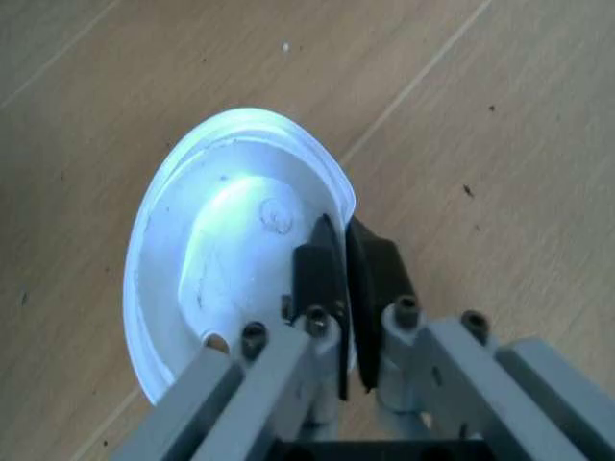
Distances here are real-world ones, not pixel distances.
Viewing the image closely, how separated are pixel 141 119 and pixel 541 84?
0.657 feet

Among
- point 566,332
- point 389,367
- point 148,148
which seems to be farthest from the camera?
point 148,148

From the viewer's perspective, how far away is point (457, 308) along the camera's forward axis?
13.0cm

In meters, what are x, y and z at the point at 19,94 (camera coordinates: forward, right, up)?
(0.172, -0.160, 0.059)

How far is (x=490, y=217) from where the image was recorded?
0.14 meters

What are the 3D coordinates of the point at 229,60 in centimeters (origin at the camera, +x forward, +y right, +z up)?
(16.5, -4.1, 6.9)

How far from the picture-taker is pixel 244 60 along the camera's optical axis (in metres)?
0.16

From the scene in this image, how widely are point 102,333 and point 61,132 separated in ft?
0.29

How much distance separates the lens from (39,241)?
15.3cm

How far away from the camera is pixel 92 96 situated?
0.551 ft

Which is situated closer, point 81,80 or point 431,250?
point 431,250

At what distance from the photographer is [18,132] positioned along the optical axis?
0.17 metres

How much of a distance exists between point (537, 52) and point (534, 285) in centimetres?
8.8

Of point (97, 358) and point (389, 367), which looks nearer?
point (389, 367)

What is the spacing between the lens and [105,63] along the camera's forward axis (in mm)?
172

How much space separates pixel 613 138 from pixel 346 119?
0.12m

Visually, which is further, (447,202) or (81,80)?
(81,80)

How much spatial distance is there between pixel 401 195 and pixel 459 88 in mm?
52

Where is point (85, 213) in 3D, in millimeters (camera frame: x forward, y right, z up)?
(154, -110, 8)

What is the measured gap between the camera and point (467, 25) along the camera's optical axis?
15.7cm

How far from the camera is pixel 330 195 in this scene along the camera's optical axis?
13.3 centimetres

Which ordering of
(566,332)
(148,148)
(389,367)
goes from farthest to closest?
(148,148), (566,332), (389,367)

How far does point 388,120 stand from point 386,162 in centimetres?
1.7
